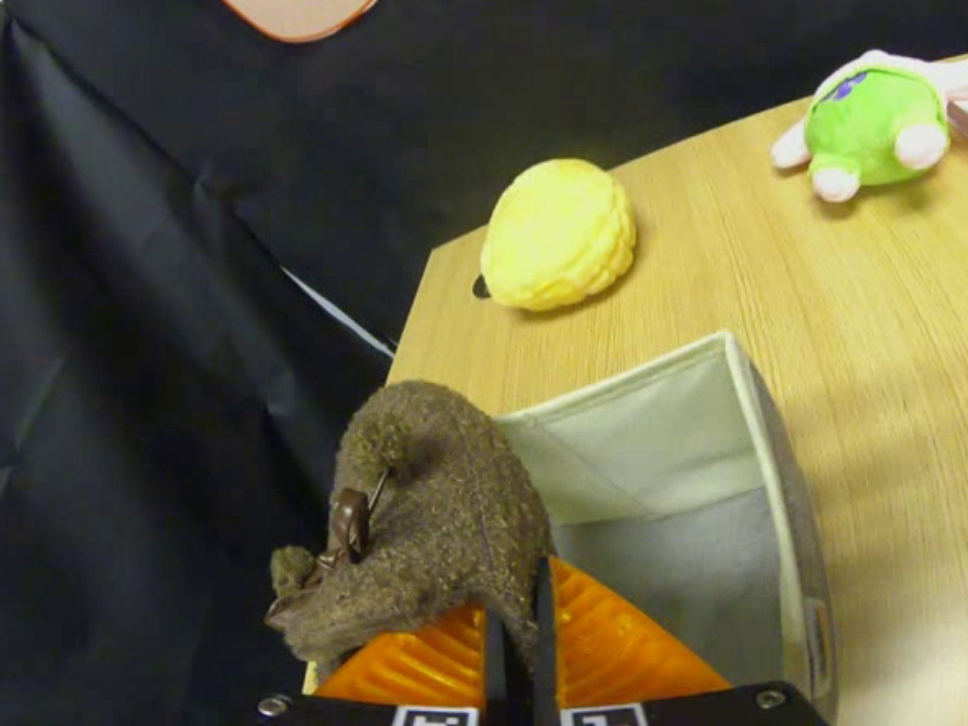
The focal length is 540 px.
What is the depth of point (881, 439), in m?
0.271
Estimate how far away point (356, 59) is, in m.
0.603
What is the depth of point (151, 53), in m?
0.570
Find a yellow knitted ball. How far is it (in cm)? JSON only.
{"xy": [561, 234], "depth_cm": 44.9}
